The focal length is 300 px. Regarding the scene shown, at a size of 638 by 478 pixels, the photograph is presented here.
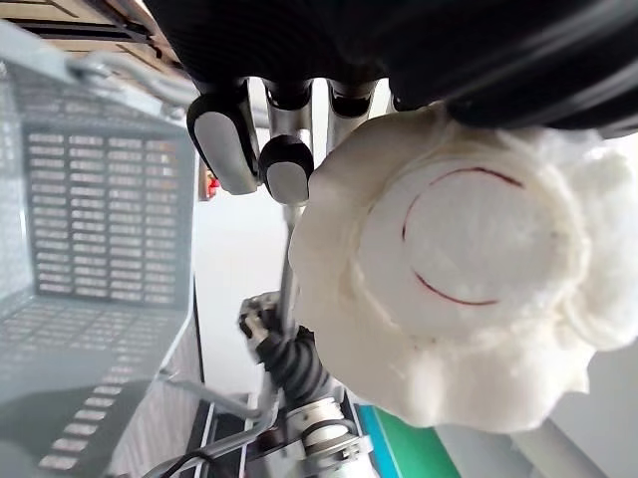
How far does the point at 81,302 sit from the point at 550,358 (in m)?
0.47

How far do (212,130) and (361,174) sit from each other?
5.8cm

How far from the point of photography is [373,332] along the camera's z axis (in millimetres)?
79

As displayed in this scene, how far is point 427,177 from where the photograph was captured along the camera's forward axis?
0.06 metres

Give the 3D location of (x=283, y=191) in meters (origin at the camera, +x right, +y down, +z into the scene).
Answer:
(-0.017, -0.023, 0.120)

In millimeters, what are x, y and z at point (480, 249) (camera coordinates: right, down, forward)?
(32, 0, 63)

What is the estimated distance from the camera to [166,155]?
0.34 metres

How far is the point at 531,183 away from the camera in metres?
0.06

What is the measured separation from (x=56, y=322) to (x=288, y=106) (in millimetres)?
385

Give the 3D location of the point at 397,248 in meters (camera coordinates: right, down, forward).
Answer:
(0.016, 0.000, 0.070)

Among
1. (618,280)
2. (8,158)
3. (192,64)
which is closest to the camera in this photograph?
(618,280)

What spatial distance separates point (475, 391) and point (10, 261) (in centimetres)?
46.5

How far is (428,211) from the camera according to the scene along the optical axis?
6.5 cm

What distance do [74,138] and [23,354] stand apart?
0.22 meters

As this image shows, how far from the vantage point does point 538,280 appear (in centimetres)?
6.2

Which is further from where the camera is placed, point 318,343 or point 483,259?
point 318,343

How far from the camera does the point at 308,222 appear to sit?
8.2 centimetres

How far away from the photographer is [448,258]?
6.5 centimetres

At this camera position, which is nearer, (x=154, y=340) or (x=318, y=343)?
(x=318, y=343)

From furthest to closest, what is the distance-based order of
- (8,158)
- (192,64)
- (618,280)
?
(8,158)
(192,64)
(618,280)

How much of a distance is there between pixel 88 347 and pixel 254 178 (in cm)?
31.7

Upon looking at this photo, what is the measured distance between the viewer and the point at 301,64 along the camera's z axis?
79 mm

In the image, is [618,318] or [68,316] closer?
[618,318]
